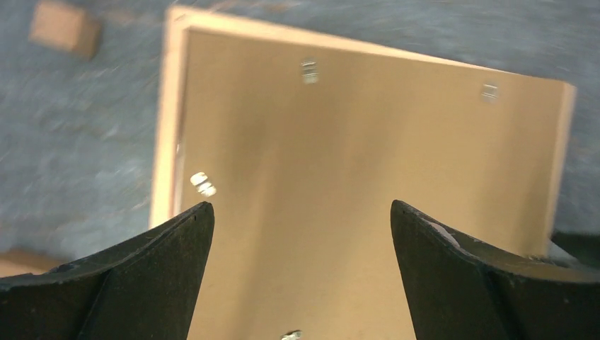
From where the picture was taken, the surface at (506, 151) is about 343 mm away.
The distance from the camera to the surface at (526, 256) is 351 mm.
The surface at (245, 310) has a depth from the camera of 298 mm.
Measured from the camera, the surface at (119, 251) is 88 mm away.
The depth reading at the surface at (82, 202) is 272 mm.
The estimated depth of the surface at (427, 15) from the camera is 323 mm.
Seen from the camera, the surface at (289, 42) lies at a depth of 282 mm.
